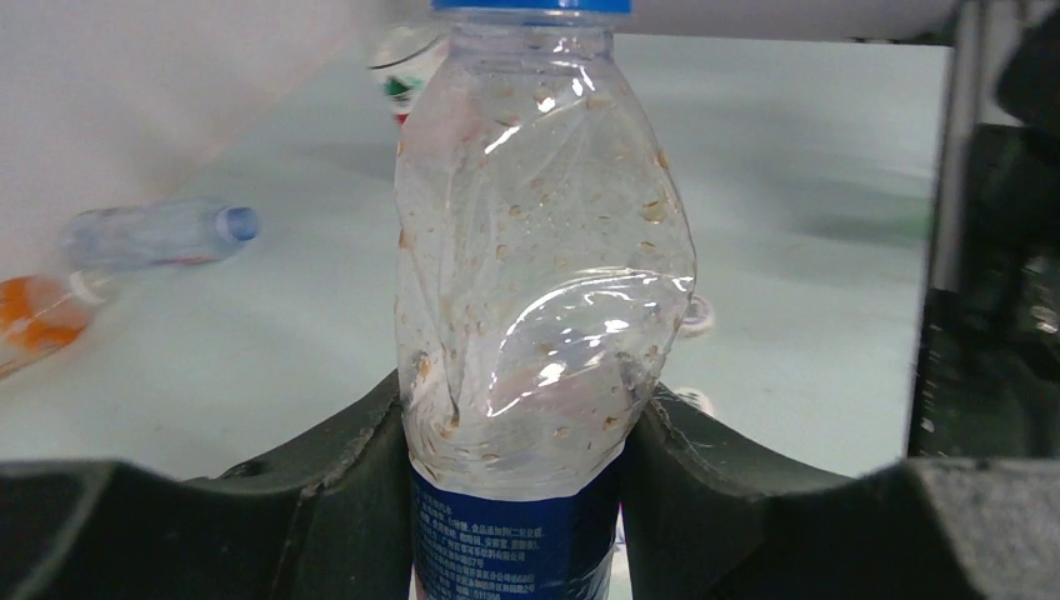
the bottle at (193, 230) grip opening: 0.053 m
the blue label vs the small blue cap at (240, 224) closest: The blue label
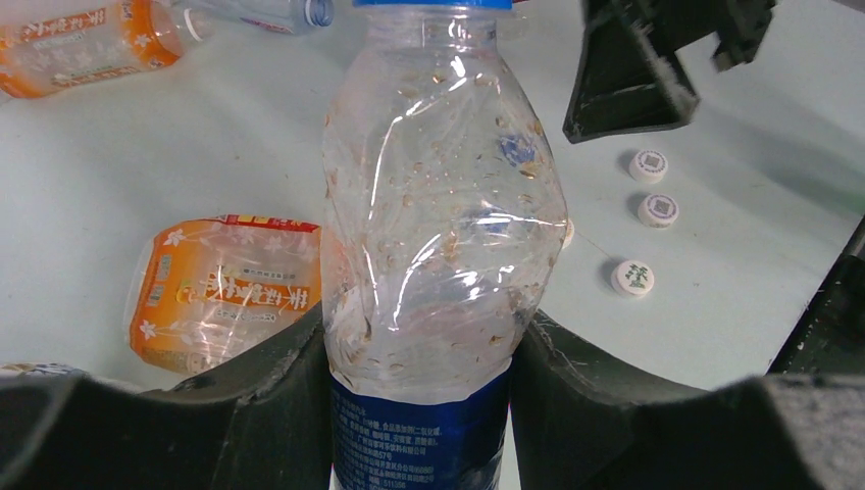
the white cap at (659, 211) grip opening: 0.030 m
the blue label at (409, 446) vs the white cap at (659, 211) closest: The blue label
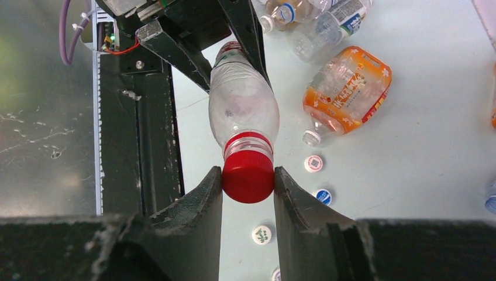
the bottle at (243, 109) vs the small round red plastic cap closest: The small round red plastic cap
